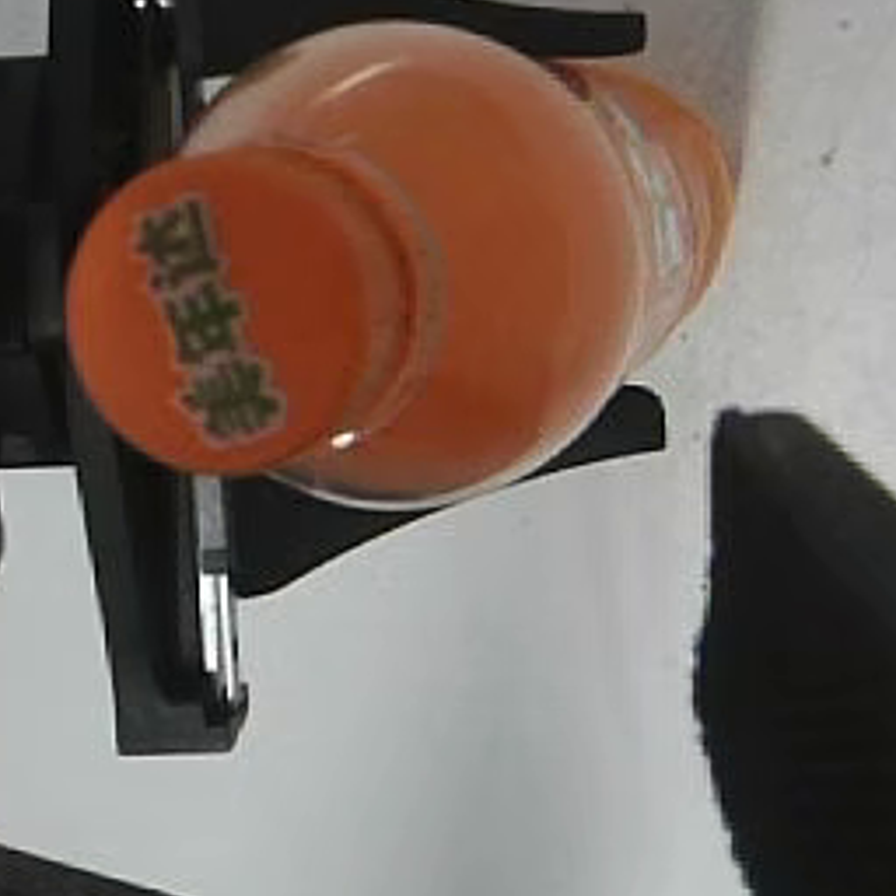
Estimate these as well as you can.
Q: With the bottle at <393, 274> as the goal, is the required motion of the cap at <239, 309> to the left or to the right in the image?
A: right
Q: The gripper's maximum opening is 6.8 centimetres. Is the cap at <239, 309> too wide to go between the fingers?
A: no
